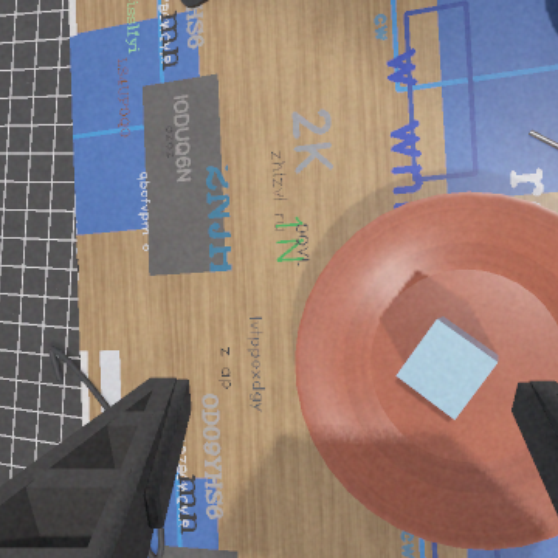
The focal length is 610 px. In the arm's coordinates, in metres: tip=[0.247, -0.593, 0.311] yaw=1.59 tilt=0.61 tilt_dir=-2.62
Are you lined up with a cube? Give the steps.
Cube: at (448, 366)
Where the gripper would land if lowered straight down: (454, 323)
Error right in the image ≈ 0.000 m
Error up in the image ≈ -0.020 m
Image right, in the arm's axes = (cos(yaw), sin(yaw)) = (cos(1.59), sin(1.59)) = (-0.019, 1.000)
Image up, in the arm's axes = (-sin(yaw), cos(yaw)) = (-1.000, -0.019)
Move = error right × image right + error up × image up = 0.000 × (-0.019, 1.000) + (-0.020) × (-1.000, -0.019) = (0.020, 0.000) m
Target = tip + move = (0.247, -0.593) + (0.020, 0.000) = (0.267, -0.593) m
Length of the move = √(0.020² + 0.000²) = 0.02000 m
Lined up (within 0.02 m)? 0.02000 ≥ 0.02, so no
